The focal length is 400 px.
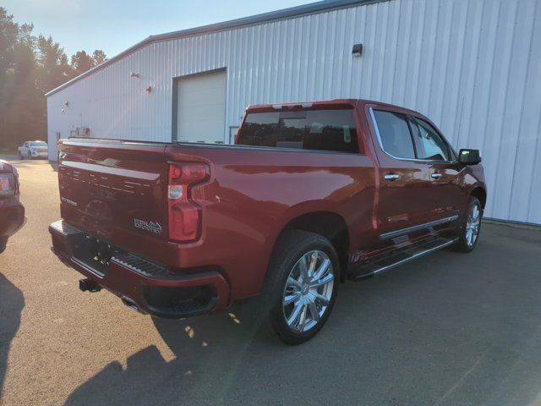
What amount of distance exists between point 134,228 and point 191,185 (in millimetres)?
574

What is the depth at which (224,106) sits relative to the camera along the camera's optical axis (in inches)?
553

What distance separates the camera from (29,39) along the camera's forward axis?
5825 cm

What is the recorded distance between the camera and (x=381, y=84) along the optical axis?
9.87 metres

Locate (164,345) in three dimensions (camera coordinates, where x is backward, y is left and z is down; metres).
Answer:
(-2.98, 0.79, 1.07)

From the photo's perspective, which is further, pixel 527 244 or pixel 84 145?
pixel 527 244

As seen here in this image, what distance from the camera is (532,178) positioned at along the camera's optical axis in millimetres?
8195

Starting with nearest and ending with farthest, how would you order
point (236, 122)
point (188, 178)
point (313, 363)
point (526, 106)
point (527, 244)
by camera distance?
1. point (188, 178)
2. point (313, 363)
3. point (527, 244)
4. point (526, 106)
5. point (236, 122)

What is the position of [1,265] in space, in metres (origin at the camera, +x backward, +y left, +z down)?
(-4.66, 3.15, 0.73)

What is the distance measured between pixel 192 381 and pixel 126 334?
86cm

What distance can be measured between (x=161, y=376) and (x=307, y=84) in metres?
10.1

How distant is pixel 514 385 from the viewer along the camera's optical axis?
8.50 ft

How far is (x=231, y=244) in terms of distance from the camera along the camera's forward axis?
2.47 metres

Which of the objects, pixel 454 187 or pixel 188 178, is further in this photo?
pixel 454 187

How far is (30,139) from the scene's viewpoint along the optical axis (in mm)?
53469

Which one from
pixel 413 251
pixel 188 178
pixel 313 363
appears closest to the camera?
pixel 188 178

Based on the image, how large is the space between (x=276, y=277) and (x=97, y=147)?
5.28 feet

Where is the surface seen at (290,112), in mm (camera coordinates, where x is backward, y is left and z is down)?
(-4191, -209, -948)

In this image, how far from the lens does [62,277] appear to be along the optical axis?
431 cm

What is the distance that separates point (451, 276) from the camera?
490 cm

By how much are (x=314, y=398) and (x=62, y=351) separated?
1803 millimetres

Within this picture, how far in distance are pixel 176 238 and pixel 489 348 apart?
8.36 ft

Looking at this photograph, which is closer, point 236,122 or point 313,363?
point 313,363
